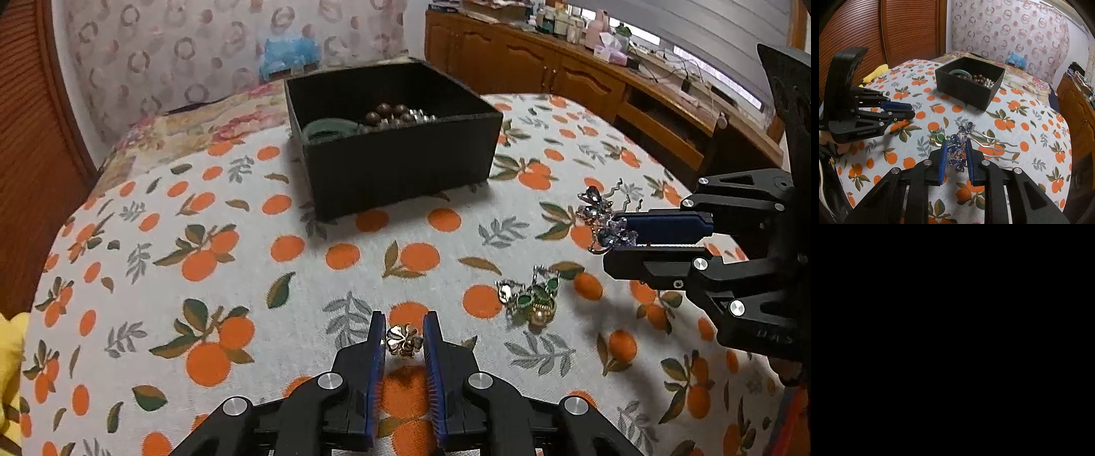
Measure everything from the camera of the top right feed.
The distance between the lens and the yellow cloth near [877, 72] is 50 cm.
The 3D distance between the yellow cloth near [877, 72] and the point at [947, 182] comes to 72 cm.
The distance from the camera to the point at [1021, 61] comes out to 144 cm.
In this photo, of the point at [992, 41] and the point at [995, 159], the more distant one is the point at [992, 41].
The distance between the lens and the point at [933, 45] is 108 cm.
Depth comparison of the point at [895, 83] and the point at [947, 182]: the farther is the point at [895, 83].
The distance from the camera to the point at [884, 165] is 13 cm.
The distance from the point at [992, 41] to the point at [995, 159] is 209 cm.
